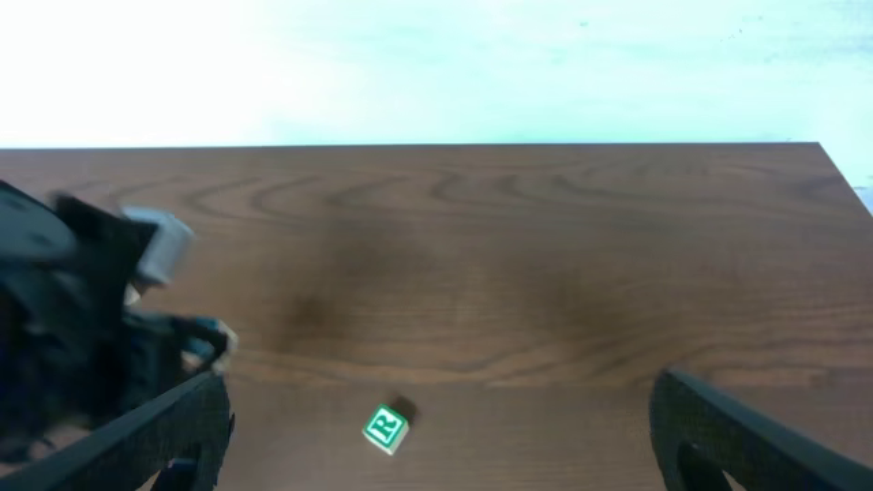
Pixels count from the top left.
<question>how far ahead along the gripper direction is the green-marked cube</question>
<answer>21.9cm.</answer>
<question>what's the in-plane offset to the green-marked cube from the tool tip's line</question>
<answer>Left: 4.3cm / down: 24.5cm.</answer>
